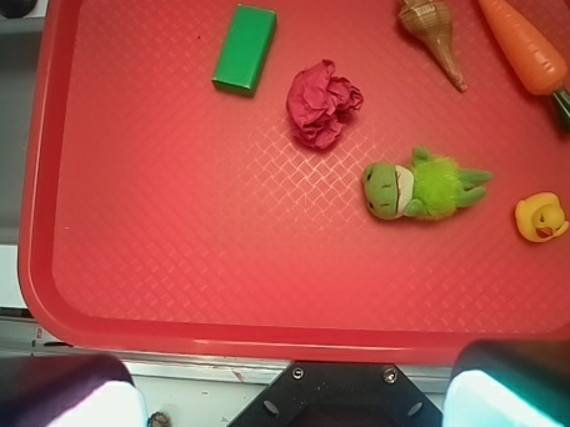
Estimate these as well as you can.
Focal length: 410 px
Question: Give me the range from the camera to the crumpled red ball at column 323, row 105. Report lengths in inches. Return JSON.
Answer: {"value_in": 10.0}

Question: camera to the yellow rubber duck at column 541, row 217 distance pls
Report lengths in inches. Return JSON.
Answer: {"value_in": 10.1}

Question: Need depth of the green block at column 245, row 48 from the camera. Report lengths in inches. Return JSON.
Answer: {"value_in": 11.2}

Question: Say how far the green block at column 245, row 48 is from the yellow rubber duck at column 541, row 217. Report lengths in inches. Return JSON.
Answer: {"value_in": 8.8}

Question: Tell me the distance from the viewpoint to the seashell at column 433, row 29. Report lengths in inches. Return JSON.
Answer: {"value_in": 10.9}

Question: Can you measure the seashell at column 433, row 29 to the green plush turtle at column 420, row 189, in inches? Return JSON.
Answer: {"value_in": 4.4}

